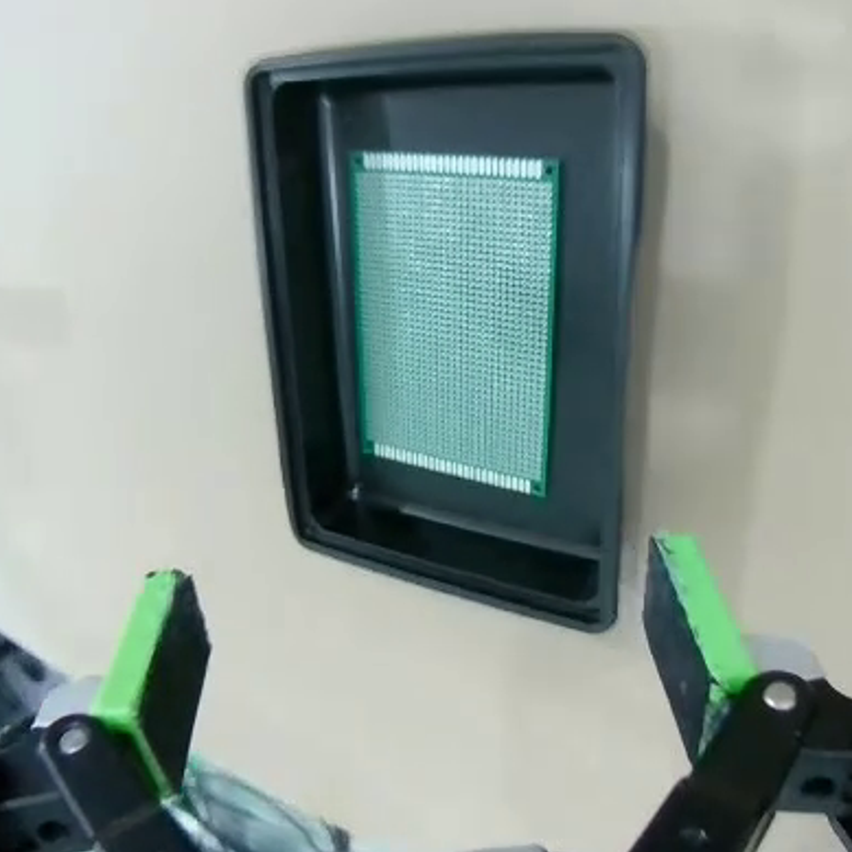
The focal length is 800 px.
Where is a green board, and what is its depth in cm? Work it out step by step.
Location: (454, 320)
Edge pixels: (446, 473), (455, 154)
Apparent span = √((455 − 446)² + (473 − 154)²) = 319 px
Physical span ≈ 12.0 cm
Depth = focal length × physical span ÷ apparent span = 800 × 12.0 ÷ 319 = 30.1 cm
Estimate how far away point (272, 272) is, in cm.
27.8
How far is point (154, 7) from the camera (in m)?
0.30
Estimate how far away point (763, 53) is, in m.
0.21
